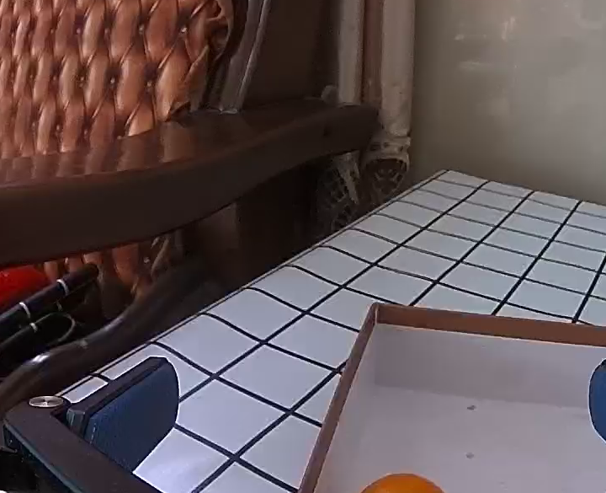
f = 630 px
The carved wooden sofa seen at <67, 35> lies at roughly sixty-four centimetres from the camera.
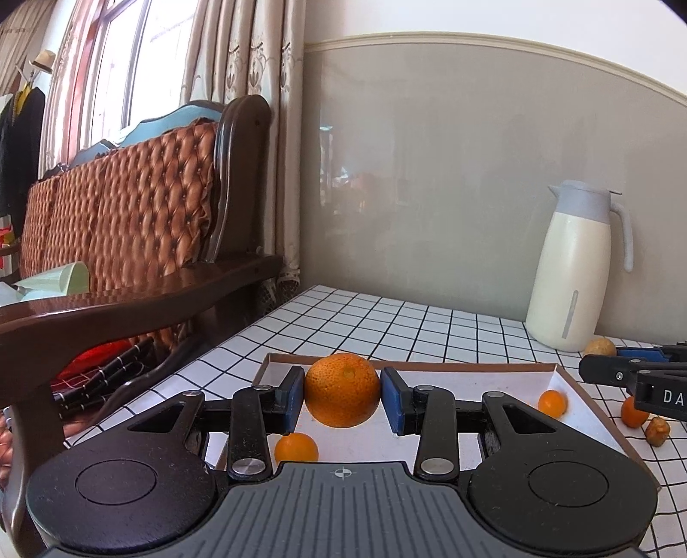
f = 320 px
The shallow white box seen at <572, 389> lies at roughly twenty-seven centimetres from the camera.
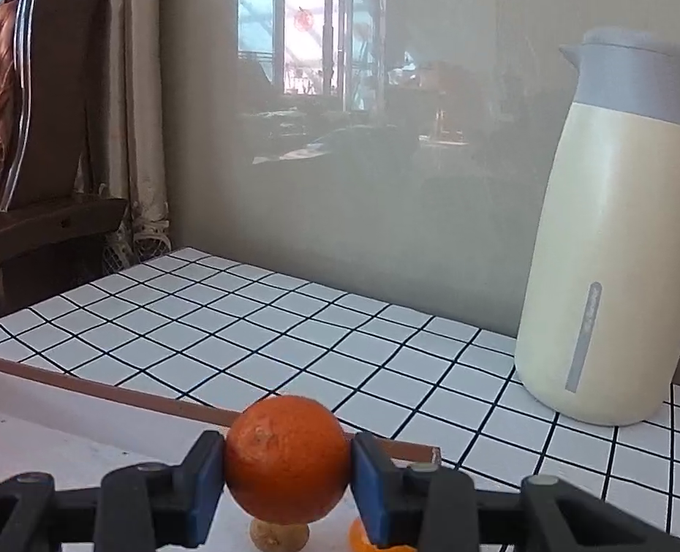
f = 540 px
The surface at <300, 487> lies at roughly twelve centimetres from the camera.
